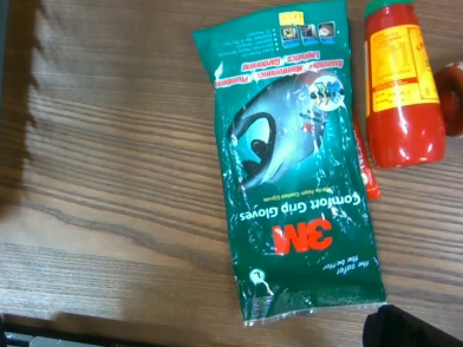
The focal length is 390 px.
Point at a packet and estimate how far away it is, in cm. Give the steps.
Position in the image: (275, 53)
Endpoints: (268, 9), (315, 309)
Size in the image = √((315 - 268)² + (309 - 9)²) = 304 px
True size ≈ 28.3 cm
Distance = focal length × true size / size in the image = 390 × 28.3 / 304 = 36.3 cm
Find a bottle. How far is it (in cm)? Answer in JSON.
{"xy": [404, 112], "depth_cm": 32.1}
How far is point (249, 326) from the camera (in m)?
0.391
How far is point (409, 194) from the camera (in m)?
0.381
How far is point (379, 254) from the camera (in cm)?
38.5
